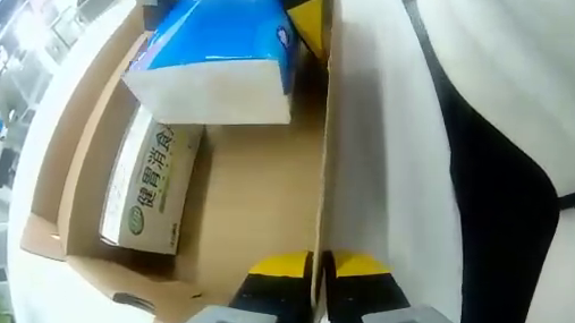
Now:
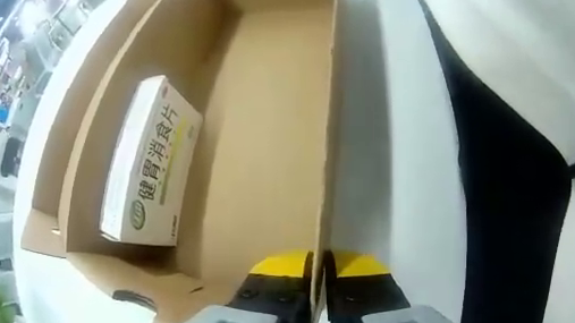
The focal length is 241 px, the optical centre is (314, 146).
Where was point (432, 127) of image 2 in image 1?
[425, 139]
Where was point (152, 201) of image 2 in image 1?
[151, 208]
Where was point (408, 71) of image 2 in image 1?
[401, 87]
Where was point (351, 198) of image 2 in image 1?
[347, 209]
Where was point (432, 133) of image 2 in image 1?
[425, 145]
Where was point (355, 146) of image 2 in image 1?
[351, 159]
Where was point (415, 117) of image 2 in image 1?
[408, 130]
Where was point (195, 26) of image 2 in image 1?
hidden
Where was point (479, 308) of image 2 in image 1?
[477, 313]
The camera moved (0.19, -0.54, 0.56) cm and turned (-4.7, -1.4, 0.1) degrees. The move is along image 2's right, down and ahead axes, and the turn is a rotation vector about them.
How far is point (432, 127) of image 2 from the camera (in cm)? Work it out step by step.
Same point in image 1: (425, 139)
Lens distortion: too large to triangulate
Depth by eye: about 16.8 cm
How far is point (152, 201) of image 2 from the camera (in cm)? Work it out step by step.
Same point in image 1: (151, 208)
Lens distortion: too large to triangulate
Depth by eye: about 13.5 cm
